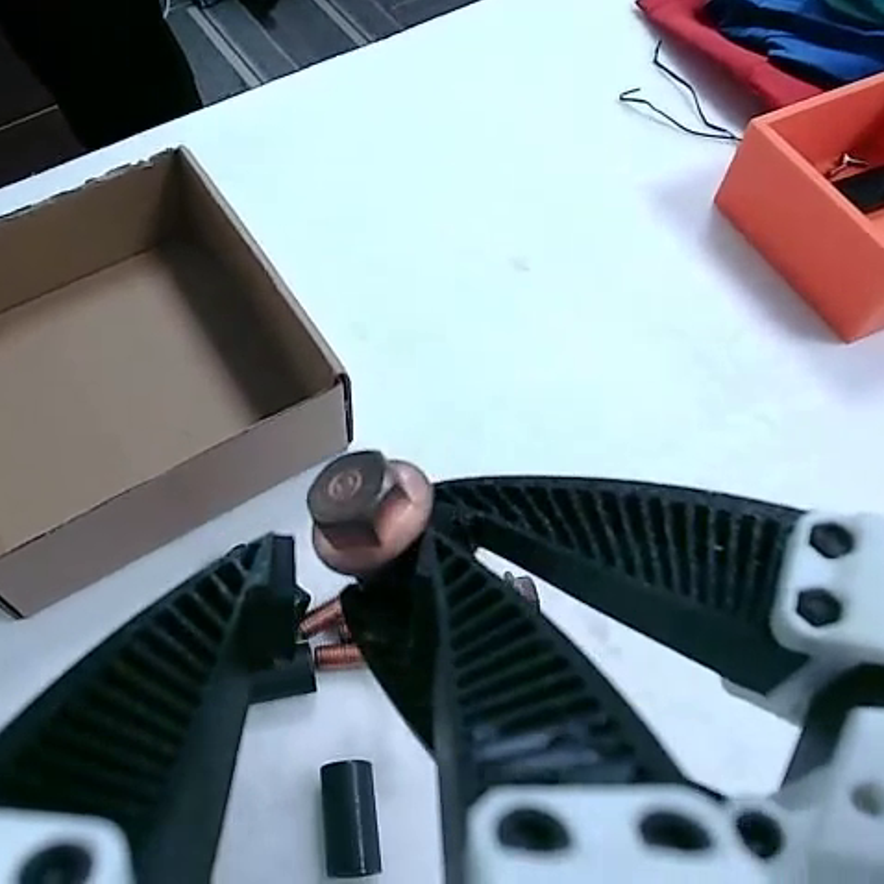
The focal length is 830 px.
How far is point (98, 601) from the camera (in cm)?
32.6
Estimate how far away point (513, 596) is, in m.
0.11
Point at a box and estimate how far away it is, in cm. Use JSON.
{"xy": [152, 487], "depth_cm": 30.1}
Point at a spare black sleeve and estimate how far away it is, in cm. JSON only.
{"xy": [348, 814], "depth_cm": 27.1}
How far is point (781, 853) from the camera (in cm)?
9.4
